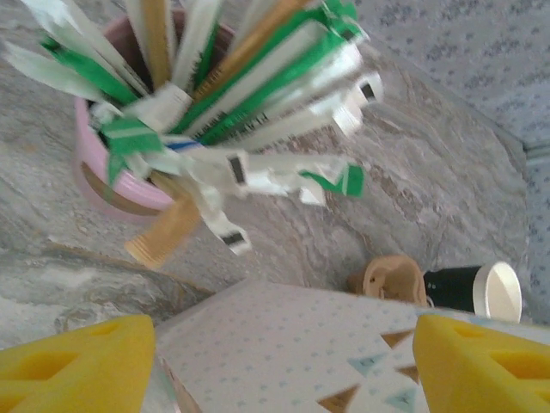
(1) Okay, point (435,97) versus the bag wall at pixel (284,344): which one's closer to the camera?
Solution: the bag wall at pixel (284,344)
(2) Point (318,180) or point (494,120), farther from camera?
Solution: point (494,120)
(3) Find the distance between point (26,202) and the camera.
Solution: 261 millimetres
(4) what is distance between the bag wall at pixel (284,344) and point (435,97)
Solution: 553 millimetres
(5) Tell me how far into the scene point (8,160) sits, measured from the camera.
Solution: 258 millimetres
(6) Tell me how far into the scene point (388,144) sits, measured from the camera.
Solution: 504 millimetres
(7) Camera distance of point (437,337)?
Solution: 80 millimetres
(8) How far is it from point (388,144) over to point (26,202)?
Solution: 445 millimetres
